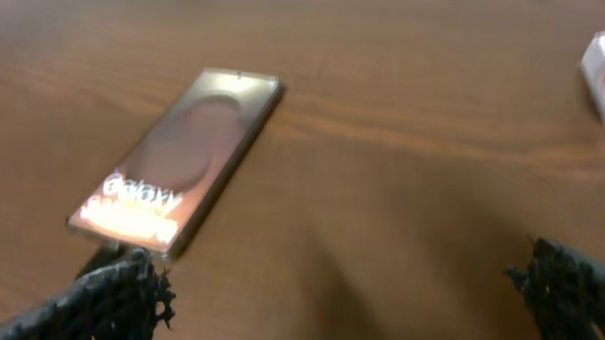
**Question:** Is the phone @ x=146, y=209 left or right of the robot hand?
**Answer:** Left

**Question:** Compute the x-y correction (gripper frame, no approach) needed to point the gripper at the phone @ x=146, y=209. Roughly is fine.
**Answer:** Left by 11 cm / down by 6 cm

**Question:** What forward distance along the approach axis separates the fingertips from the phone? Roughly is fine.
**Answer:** Around 11 cm

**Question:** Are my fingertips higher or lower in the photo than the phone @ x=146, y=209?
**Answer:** Lower

